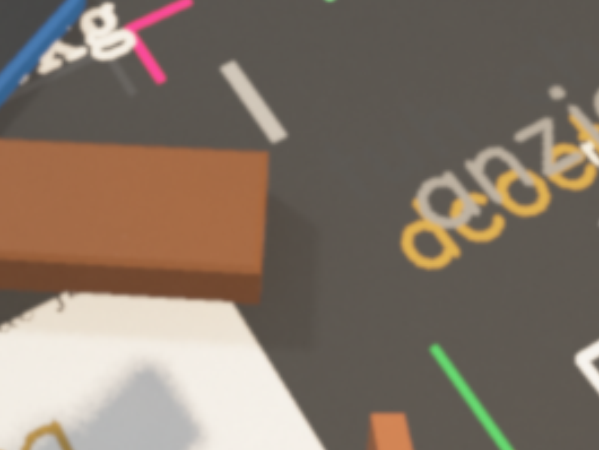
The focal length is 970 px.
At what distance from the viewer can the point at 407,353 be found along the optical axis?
0.220 m

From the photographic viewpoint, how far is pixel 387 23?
0.861 ft

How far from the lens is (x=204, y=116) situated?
0.247 metres

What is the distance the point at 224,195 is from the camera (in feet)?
0.702

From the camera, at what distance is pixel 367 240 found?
0.763 feet

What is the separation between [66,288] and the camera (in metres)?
0.219

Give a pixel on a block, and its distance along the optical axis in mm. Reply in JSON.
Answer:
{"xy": [68, 218], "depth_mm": 210}
